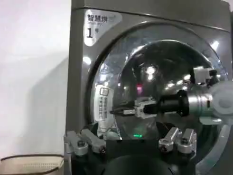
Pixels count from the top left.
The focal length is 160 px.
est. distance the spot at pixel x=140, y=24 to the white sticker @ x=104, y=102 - 11.9 inches
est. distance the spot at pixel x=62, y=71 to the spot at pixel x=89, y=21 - 34.7 inches
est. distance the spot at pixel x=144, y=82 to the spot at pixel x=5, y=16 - 52.2 inches
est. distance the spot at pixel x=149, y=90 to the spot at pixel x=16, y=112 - 43.0 inches
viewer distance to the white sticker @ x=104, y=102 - 19.5 inches
